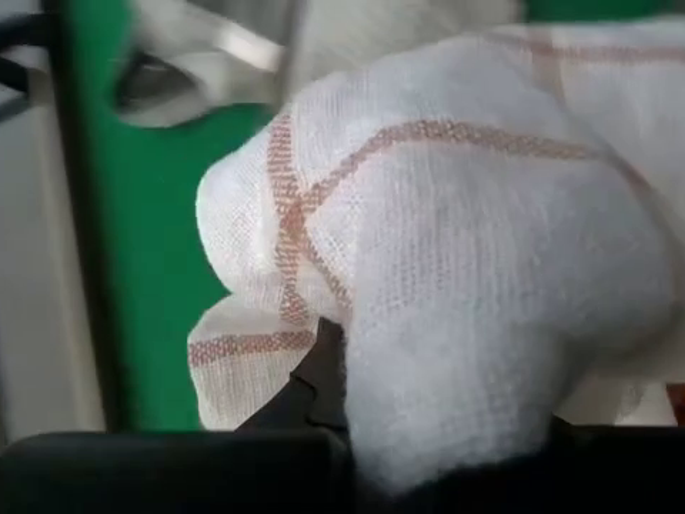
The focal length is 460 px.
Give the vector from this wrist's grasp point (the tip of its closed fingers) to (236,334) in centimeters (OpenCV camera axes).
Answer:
(-3.6, 0.1, 1.7)

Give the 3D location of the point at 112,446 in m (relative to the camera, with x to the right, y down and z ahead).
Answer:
(-0.018, 0.015, 0.035)

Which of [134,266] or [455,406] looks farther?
[134,266]

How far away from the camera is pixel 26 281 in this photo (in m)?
1.545

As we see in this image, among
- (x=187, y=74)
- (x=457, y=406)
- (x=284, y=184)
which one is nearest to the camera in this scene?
(x=457, y=406)

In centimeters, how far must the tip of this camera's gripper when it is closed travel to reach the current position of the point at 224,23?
26.4

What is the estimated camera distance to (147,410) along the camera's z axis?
1.204ft

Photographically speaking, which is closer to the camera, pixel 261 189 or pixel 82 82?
pixel 261 189

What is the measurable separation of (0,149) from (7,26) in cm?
154.2

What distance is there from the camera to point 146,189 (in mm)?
376

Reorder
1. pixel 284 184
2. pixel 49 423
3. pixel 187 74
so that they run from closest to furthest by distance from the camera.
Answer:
pixel 284 184, pixel 187 74, pixel 49 423

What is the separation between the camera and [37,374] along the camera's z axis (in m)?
1.518

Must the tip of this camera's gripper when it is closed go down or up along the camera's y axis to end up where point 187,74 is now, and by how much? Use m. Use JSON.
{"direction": "up", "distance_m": 0.151}

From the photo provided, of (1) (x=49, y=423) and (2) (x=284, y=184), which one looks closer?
(2) (x=284, y=184)

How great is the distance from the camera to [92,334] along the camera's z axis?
37.2 centimetres

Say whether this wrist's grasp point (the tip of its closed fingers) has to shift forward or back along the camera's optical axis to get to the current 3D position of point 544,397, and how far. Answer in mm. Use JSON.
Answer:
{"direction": "back", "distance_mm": 52}

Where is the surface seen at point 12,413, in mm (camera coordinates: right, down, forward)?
(-1145, 541, 1542)

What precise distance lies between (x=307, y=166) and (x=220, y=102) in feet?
0.879

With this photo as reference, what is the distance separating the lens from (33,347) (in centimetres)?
152.9

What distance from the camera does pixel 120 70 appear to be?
0.332 m

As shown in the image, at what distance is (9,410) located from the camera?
1.547 meters

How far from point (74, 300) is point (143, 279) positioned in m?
0.067

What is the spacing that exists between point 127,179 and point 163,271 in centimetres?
8.7

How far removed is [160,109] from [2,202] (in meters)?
1.644

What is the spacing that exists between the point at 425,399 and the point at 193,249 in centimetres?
32.7

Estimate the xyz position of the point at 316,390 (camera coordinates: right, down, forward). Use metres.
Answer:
(-0.004, 0.020, 0.069)

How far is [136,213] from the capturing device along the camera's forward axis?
1.241ft
